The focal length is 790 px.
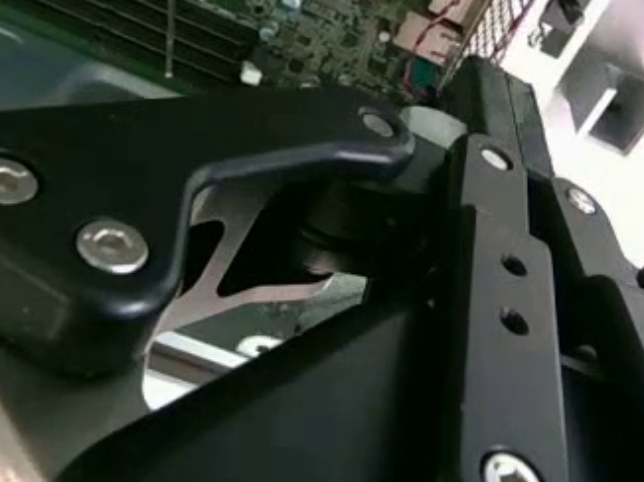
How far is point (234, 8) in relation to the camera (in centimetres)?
35.2

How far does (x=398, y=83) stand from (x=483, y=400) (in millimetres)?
305

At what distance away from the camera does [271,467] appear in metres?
0.066

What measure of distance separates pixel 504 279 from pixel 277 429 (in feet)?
0.108

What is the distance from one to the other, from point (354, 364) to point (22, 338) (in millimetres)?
30

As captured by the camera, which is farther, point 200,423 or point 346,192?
point 346,192

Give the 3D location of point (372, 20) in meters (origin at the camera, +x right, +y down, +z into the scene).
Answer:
(0.023, -0.099, 0.345)

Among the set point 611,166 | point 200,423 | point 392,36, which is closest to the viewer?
point 200,423

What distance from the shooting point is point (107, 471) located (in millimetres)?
62

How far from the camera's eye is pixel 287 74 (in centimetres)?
36.7

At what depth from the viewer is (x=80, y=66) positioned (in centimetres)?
37.4

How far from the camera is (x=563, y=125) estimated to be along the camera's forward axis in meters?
0.383

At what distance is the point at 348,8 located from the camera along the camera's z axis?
34.4 cm

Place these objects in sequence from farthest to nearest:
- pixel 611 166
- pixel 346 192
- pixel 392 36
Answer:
pixel 611 166 > pixel 392 36 > pixel 346 192

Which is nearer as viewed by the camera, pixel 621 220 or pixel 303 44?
pixel 303 44

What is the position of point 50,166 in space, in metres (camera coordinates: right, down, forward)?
(-0.027, -0.008, 0.082)

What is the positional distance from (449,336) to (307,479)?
0.021 metres

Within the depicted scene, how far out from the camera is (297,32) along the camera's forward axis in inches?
13.94

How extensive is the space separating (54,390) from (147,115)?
0.111ft

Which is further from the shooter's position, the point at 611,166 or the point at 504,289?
the point at 611,166

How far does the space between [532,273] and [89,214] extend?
0.049m

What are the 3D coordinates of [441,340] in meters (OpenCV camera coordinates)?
(0.012, 0.010, 0.081)

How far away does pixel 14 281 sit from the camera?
0.238 feet
